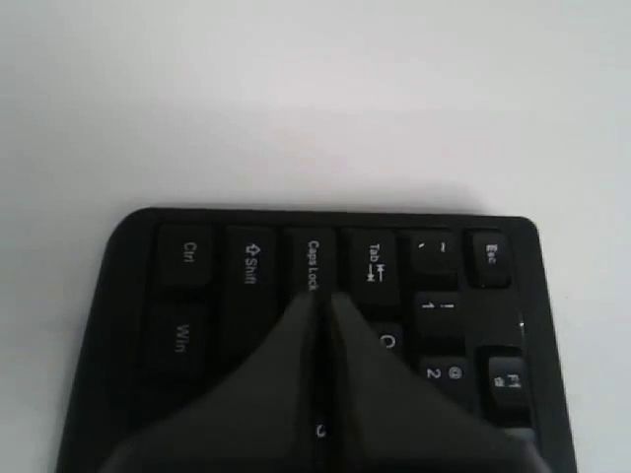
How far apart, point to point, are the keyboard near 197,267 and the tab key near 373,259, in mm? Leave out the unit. 53
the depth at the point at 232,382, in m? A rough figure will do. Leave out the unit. 0.07
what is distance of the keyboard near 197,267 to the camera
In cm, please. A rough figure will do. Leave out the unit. 14
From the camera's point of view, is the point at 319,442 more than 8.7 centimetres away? Yep.
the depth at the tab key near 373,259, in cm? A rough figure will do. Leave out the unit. 15
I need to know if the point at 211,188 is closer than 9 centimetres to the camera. Nope.
